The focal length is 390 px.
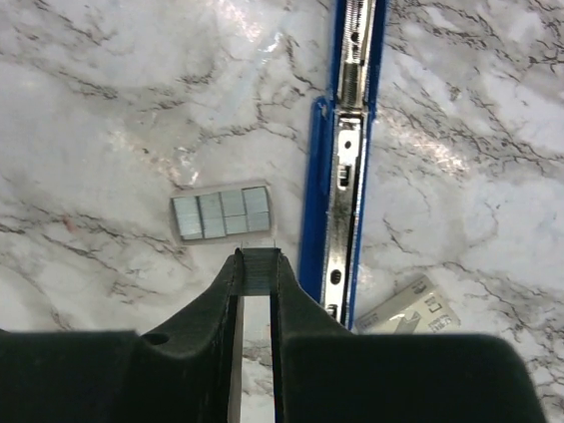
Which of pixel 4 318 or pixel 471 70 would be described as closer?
pixel 471 70

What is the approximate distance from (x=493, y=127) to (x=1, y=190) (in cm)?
28.2

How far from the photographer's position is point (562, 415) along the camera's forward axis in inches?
10.99

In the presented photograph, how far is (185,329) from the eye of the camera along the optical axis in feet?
0.263

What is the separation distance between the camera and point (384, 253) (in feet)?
0.784

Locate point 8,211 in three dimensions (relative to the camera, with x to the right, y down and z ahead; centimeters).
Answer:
(-16.1, 0.0, 22.6)

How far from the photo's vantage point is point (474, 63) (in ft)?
0.682

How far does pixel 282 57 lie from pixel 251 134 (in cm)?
4.3

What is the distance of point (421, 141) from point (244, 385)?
19.5 centimetres

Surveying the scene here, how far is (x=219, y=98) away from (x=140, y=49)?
47 millimetres

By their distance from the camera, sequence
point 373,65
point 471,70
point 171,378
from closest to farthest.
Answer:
point 171,378
point 373,65
point 471,70

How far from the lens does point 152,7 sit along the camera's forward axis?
0.196 meters

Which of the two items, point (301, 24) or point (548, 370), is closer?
point (301, 24)

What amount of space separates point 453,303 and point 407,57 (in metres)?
0.153

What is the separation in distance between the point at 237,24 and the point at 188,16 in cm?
2.5

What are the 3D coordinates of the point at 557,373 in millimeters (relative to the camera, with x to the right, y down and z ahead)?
(189, 111, 268)

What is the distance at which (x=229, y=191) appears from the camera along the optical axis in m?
0.219

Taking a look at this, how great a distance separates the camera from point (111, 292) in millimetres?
243

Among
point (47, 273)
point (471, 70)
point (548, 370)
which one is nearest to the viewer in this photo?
point (471, 70)

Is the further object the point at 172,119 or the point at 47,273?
the point at 47,273

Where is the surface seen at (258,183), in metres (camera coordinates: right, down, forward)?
(-0.014, -0.016, 0.223)

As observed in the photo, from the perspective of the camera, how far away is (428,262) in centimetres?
24.1

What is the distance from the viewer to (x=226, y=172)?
22.2 centimetres
